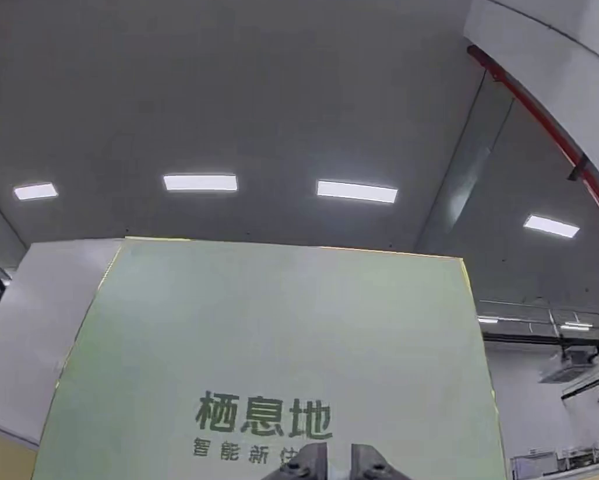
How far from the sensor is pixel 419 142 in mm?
4217

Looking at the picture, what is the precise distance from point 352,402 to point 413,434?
15.9 cm

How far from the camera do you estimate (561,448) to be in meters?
4.338

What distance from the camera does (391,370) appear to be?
2.389 feet

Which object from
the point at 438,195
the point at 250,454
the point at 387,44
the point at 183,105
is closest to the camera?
the point at 250,454

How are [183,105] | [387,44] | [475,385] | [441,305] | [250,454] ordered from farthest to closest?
[183,105] → [387,44] → [441,305] → [475,385] → [250,454]

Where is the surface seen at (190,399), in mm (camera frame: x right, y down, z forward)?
(-259, 350, 671)

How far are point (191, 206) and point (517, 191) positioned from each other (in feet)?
16.114

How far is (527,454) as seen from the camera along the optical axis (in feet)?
14.322

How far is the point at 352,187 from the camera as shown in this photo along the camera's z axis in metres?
4.931

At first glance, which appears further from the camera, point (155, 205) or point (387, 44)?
point (155, 205)

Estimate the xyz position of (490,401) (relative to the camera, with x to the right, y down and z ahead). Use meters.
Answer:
(0.469, 0.381, 0.652)

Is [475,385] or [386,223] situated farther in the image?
[386,223]

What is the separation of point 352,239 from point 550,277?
3758 mm

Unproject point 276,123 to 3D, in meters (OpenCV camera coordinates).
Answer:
(-0.318, -1.531, 4.233)

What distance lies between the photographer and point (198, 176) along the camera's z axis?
16.290ft

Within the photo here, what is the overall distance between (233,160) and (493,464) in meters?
4.709

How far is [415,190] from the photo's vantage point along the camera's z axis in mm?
4849

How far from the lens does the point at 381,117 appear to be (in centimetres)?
402.2

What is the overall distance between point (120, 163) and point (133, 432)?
5.103 metres

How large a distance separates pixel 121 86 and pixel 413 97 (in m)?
3.692

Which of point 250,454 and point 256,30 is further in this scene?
point 256,30

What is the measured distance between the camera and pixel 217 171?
487.6 centimetres
